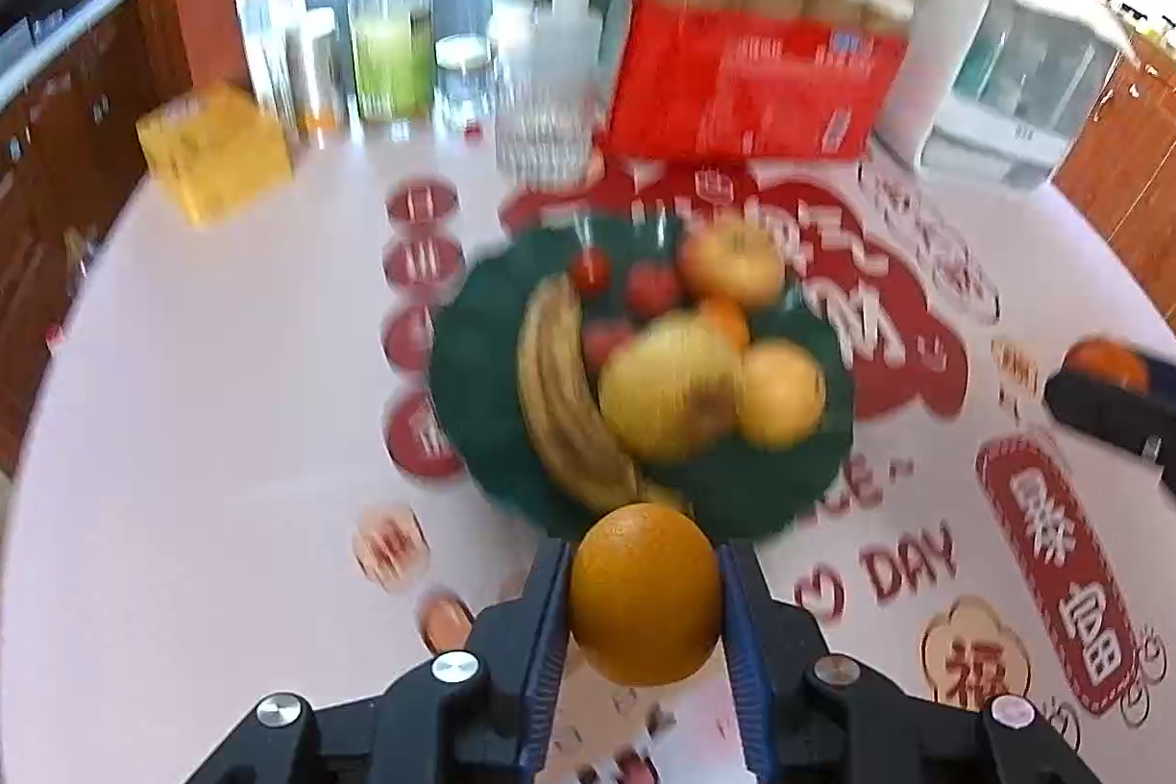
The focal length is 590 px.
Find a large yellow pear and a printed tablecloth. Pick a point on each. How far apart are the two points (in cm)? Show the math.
Large yellow pear: at (667, 388), depth ≈ 25.9 cm
Printed tablecloth: at (188, 451), depth ≈ 26.7 cm
Gap across the image ≈ 27.1 cm
Depth gap = 26.7 − 25.9 = 0.8 cm
Straight-line distance = √(gap across the image² + depth gap²) = √(27.1² + 0.8²) = 27.1 cm
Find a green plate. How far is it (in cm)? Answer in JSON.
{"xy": [472, 373], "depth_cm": 30.6}
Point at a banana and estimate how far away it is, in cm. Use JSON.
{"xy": [563, 396], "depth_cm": 28.3}
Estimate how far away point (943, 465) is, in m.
0.346
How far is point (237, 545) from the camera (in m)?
0.246
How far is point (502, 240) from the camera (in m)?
0.396
